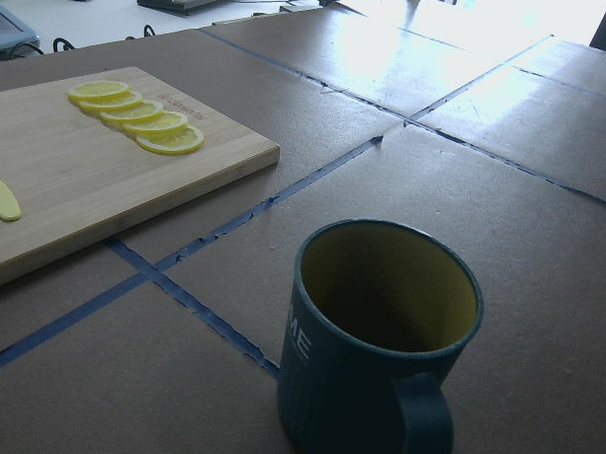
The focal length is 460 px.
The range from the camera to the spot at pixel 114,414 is 9.1 inches.
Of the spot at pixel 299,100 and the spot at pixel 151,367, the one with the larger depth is the spot at pixel 299,100.
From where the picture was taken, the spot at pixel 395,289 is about 9.5 inches away.
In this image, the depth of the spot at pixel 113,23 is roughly 40.6 inches.
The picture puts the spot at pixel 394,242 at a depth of 9.1 inches.
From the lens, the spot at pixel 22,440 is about 8.4 inches away.
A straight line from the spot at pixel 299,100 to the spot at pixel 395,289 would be 15.7 inches long.
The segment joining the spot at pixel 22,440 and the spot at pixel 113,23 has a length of 40.6 inches.
